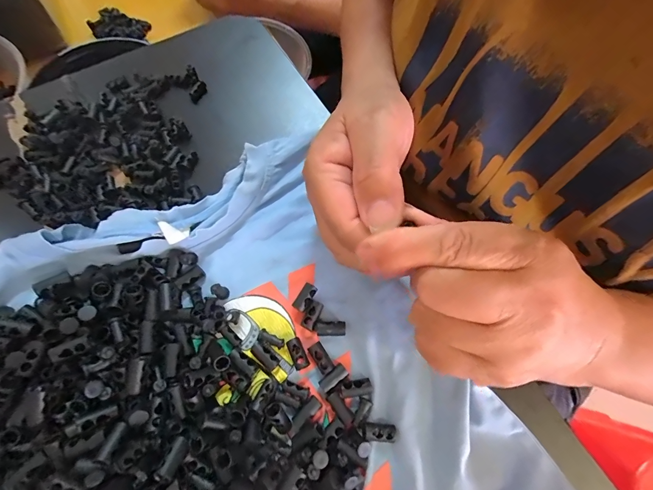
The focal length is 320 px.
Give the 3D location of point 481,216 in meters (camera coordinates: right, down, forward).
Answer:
(0.097, -0.018, 0.199)

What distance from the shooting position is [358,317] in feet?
0.67

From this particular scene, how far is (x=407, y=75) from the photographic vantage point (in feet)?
0.69

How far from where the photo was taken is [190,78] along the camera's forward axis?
0.870ft

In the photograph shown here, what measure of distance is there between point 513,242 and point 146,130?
259mm

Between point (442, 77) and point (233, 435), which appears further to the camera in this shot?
point (442, 77)

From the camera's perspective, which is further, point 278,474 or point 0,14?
point 0,14

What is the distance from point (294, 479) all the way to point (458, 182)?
0.627 ft

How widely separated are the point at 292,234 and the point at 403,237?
0.11 meters

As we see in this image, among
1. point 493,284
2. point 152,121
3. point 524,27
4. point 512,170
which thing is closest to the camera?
point 493,284

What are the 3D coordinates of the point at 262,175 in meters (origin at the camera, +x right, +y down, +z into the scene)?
(-0.045, -0.049, 0.226)

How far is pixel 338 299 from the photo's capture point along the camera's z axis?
8.17 inches

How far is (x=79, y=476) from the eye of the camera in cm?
15.1

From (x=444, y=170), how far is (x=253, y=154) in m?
0.14

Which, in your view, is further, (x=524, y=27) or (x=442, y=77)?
(x=442, y=77)

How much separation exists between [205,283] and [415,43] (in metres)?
0.21

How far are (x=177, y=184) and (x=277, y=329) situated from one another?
13.0cm

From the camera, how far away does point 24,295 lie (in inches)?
7.89

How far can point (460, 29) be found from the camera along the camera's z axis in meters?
0.18

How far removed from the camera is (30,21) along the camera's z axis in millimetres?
549

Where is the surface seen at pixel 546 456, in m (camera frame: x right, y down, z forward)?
(0.124, 0.119, 0.179)

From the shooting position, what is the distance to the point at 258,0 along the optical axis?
54.0 centimetres

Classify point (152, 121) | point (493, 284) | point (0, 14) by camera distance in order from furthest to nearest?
point (0, 14) → point (152, 121) → point (493, 284)
